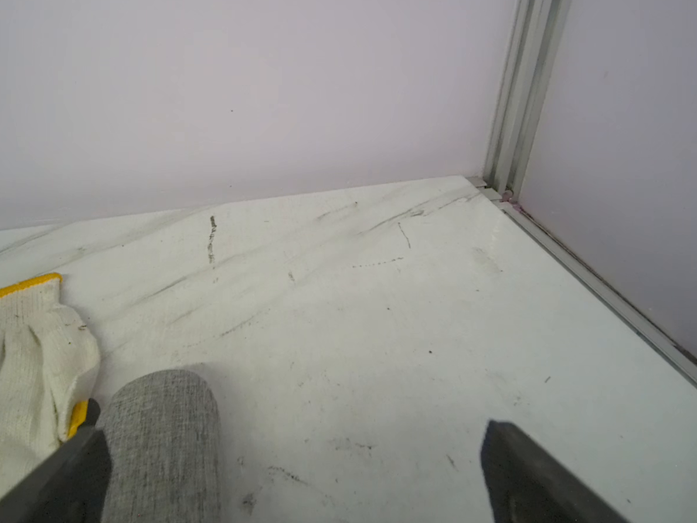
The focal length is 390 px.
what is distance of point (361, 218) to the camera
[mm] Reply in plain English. From where the picture was taken, point (361, 218) is about 384 mm away.
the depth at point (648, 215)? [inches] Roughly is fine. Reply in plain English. The estimated depth of point (648, 215) from the camera is 13 in.
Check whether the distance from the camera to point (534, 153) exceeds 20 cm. yes
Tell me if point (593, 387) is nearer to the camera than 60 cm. yes
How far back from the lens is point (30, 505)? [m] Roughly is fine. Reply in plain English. Measured from the camera, point (30, 505) is 0.07 m away.
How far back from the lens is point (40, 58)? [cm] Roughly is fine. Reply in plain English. From the lens, point (40, 58) is about 29 cm away.
